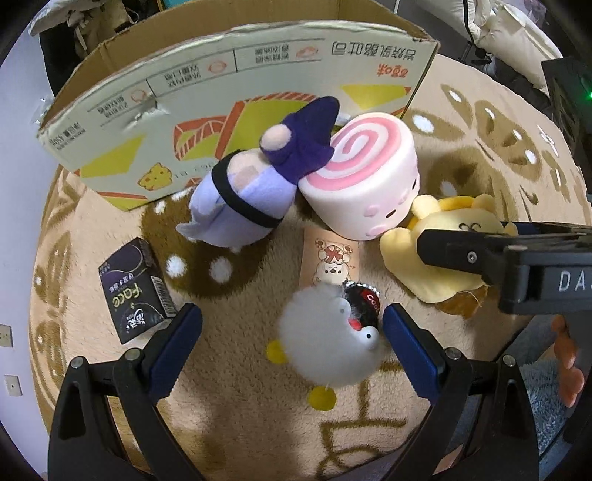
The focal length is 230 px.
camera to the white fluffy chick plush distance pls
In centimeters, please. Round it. 10
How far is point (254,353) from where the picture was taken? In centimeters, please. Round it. 13
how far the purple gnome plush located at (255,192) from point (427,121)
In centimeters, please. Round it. 22
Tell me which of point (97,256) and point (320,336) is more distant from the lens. point (97,256)
